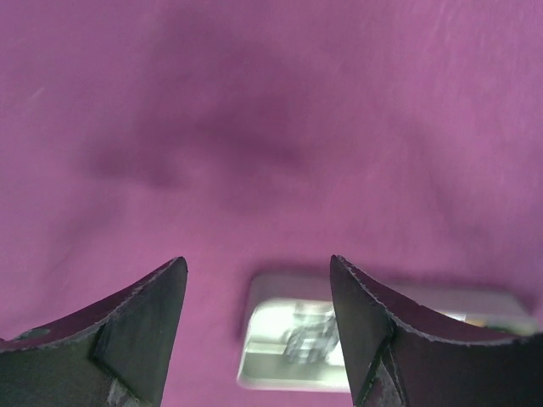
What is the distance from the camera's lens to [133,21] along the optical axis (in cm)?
13.3

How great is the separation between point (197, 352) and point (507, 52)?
0.884 feet

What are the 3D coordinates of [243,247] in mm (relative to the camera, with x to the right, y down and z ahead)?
(-21, 25, 201)

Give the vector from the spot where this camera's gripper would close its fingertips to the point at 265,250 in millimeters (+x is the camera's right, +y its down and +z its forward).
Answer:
(1, 3, 56)

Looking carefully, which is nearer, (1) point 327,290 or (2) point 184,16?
(2) point 184,16

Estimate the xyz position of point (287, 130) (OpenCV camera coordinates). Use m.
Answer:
(0.005, -0.037, 0.162)

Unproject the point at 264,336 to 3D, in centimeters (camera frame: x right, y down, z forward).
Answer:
(-1.0, 9.8, 24.9)

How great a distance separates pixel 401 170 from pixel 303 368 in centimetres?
17.4

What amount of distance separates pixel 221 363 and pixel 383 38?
252 mm

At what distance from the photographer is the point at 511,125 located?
6.59 inches

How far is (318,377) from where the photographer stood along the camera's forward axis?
256 mm

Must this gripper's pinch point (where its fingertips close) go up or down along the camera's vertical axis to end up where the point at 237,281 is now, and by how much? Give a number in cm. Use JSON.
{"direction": "down", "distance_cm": 2.5}

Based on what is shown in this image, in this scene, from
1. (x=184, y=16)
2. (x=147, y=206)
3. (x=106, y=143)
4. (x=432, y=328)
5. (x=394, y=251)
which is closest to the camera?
(x=432, y=328)

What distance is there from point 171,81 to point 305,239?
11.3cm

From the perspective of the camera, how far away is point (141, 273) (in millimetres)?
208

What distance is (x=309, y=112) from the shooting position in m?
0.16

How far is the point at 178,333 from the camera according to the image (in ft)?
0.80

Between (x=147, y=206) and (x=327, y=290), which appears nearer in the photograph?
(x=147, y=206)

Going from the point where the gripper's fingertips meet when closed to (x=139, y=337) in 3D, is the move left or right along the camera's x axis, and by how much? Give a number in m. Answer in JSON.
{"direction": "left", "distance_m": 0.031}

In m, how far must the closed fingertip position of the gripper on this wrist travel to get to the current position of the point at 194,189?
0.06

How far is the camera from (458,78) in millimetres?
153

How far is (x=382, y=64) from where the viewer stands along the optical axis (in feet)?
0.48

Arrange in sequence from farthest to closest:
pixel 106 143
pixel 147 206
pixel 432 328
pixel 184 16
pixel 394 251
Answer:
pixel 394 251, pixel 147 206, pixel 106 143, pixel 184 16, pixel 432 328

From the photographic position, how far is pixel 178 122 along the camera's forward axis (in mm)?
157

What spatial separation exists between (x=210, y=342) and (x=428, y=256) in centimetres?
16.8

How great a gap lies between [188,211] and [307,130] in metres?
0.08

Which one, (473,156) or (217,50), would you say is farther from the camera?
(473,156)
